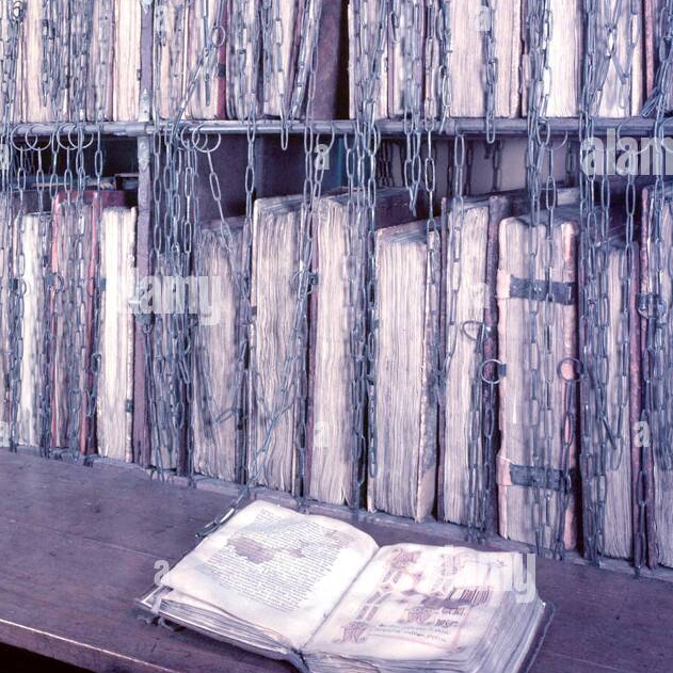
1. So how far away from us is the chained book at pixel <365, 609> in this picture in metres?
In this image, the depth of the chained book at pixel <365, 609> is roughly 1.48 metres.
